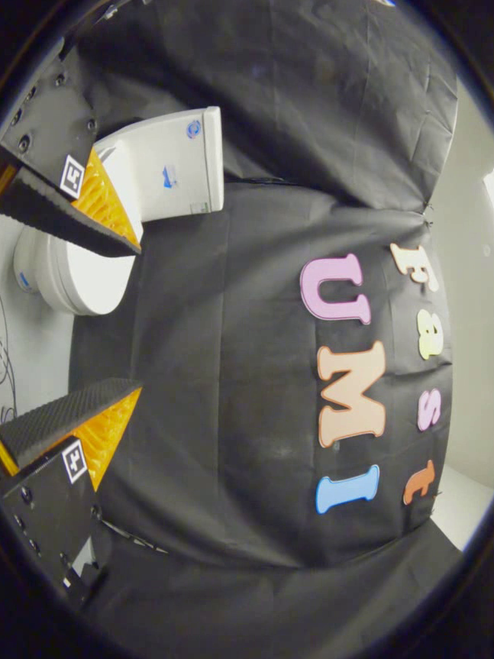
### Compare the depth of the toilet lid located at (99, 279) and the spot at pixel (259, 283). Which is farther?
The spot at pixel (259, 283), by depth.

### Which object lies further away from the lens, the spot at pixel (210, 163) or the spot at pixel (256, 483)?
It's the spot at pixel (256, 483).

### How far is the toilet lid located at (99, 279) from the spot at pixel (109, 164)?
My estimate is 31.0 cm.

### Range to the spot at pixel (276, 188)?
Estimated at 96.3 cm.

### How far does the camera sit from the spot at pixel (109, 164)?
Depth: 43.1 cm.

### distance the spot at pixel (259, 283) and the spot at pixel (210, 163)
roughly 46.3 cm

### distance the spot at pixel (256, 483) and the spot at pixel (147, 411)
Straight line: 49.3 cm.

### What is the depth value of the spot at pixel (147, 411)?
It's roughly 77.2 cm from the lens.

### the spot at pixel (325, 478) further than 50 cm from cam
Yes

